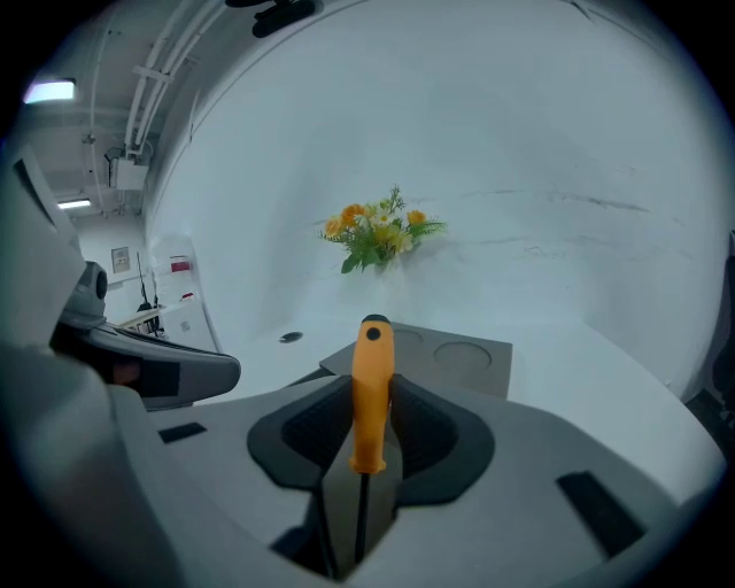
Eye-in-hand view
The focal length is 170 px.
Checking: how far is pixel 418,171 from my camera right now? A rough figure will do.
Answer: about 13 in
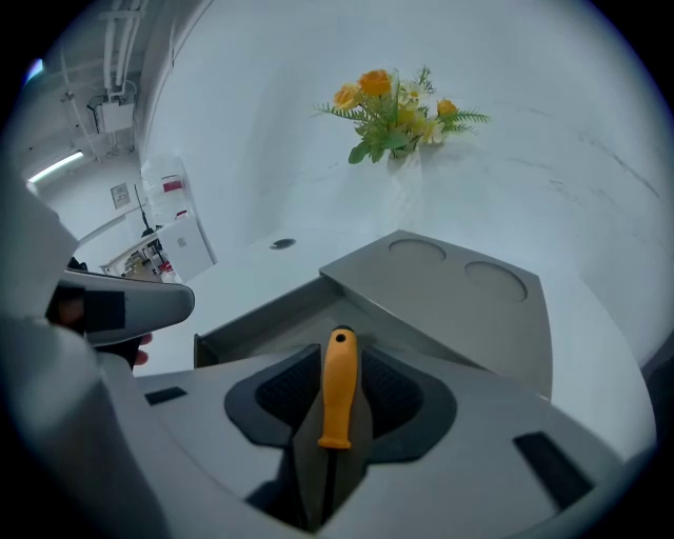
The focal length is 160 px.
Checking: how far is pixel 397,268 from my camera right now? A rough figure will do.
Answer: about 7 in
